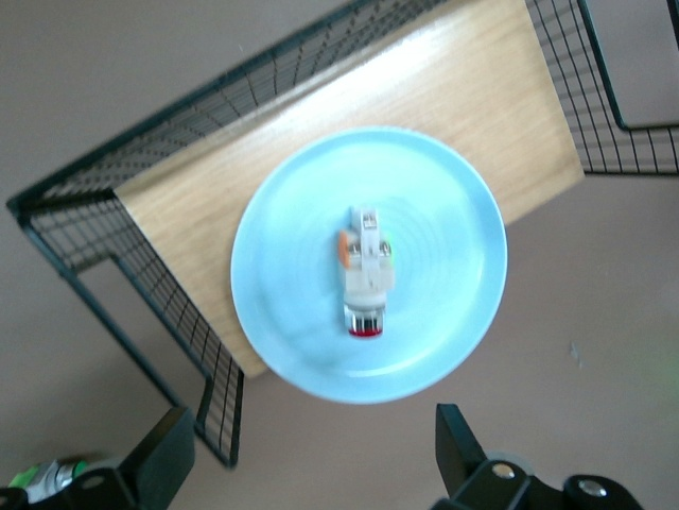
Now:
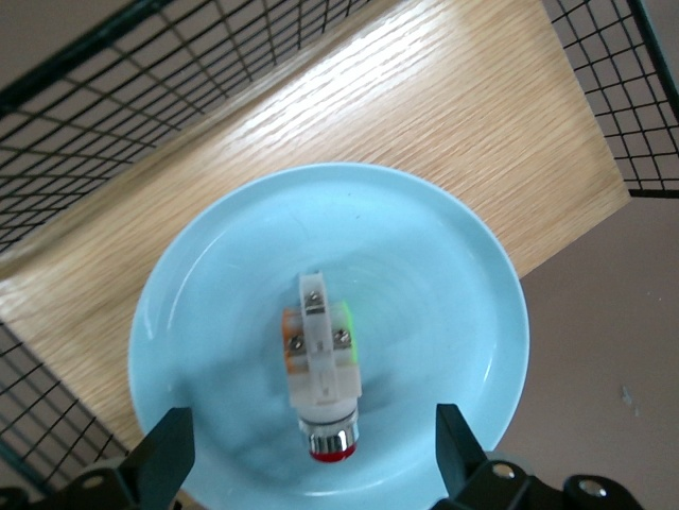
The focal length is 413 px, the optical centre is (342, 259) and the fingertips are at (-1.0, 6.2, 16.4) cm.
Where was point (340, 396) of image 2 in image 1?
[379, 289]
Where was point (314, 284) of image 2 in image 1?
[370, 209]
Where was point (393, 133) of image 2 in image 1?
[424, 111]
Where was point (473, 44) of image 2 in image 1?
[485, 54]
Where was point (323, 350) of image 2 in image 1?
[372, 254]
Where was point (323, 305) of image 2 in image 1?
[375, 224]
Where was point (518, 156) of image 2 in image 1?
[510, 138]
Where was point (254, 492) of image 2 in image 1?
[303, 367]
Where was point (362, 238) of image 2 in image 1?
[397, 186]
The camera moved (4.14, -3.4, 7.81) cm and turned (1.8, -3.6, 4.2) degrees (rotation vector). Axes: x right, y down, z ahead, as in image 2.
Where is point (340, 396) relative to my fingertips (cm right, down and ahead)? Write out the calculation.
Match in image 1: (379, 289)
Lens distortion: small
Corrected for the turn = (379, 289) rotated by (-1.8, 3.6, -4.2) degrees = (408, 299)
Shift in y = 299 - 396 = -97 px
Pixels from centre = 299 - 259 = 40 px
Depth = (focal length * move down - pixels from centre * move ahead) / shift = (413 * (-3.4) - 40 * 7.81) / (-97) = (-1404.2 - 312.4) / (-97) = -1716.6 / (-97) = 17.7 cm
Right of the camera = (x - centre x) * depth / focal length = (340 - 342) * 17.7 / 413 = -0.1 cm
Down from the camera = (y - centre y) * depth / focal length = (396 - 259) * 17.7 / 413 = 5.9 cm
From the fingertips = (right, down, depth) - fingertips = (-0.1, 5.9, 17.7) - (-1.0, 6.2, 16.4) = (0.9, -0.3, 1.3) cm
Between the fingers? maybe
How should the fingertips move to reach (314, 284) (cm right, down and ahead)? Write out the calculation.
Match in image 1: (370, 209)
Lens distortion: small
Corrected for the turn = (370, 209) rotated by (-1.8, 3.6, -4.2) degrees = (393, 219)
Shift in x = 393 - 314 = 79 px
Pixels from centre = 393 - 342 = 51 px
Depth = (focal length * move right - pixels from centre * move ahead) / shift = (413 * 4.14 - 51 * 7.81) / 79 = (1709.82 - 398.31) / 79 = 1311.51 / 79 = 16.6 cm
Right of the camera = (x - centre x) * depth / focal length = (314 - 342) * 16.6 / 413 = -1.1 cm
Down from the camera = (y - centre y) * depth / focal length = (284 - 259) * 16.6 / 413 = 1.0 cm
From the fingertips = (right, down, depth) - fingertips = (-1.1, 1.0, 16.6) - (-1.0, 6.2, 16.4) = (-0.1, -5.2, 0.2) cm
Between the fingers? no
